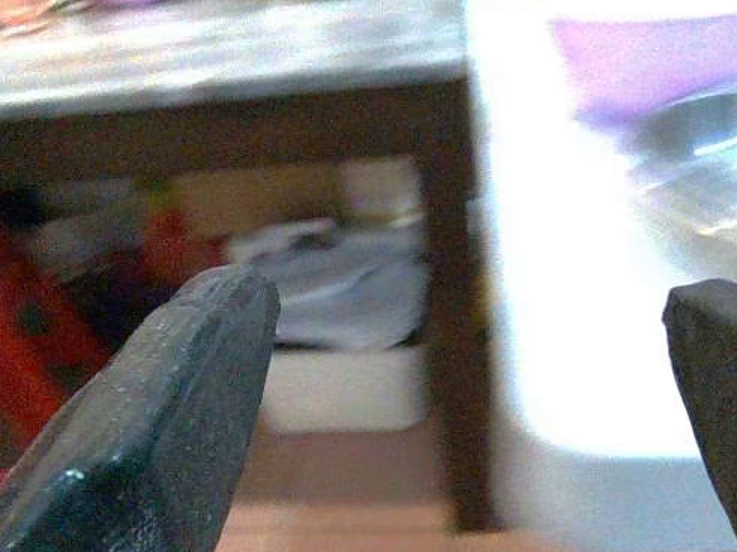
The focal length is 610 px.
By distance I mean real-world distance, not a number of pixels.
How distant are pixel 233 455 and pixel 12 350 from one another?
3.194 ft

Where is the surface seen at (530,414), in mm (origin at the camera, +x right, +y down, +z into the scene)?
(44, 37, 160)

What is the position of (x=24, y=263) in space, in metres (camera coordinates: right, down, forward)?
(-0.534, -0.020, 0.982)

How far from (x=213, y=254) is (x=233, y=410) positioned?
1203mm

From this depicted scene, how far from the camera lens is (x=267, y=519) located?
3.190 ft

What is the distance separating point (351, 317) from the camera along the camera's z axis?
94.5 cm

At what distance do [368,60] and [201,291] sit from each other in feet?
1.440

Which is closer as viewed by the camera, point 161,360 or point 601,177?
point 161,360

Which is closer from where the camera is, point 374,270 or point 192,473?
point 192,473

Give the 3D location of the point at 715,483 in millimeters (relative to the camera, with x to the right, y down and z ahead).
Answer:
(50, 30, 84)

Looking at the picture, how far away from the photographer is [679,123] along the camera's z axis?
0.783 feet

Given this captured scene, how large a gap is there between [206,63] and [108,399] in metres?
0.536

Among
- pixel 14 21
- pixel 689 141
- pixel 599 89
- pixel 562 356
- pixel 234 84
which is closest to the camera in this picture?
pixel 562 356

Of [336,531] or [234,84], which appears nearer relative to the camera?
[234,84]

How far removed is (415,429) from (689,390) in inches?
39.40

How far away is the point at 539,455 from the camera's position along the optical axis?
15.3cm

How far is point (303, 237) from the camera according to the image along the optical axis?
1.105 metres

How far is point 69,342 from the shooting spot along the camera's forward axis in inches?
41.90

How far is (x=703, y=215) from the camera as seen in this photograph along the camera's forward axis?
195 mm

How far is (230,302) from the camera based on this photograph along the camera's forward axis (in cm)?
8.3

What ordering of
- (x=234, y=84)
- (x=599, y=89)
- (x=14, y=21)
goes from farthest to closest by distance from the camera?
(x=14, y=21) → (x=234, y=84) → (x=599, y=89)

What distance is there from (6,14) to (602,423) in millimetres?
980

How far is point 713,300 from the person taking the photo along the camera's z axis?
0.086 metres
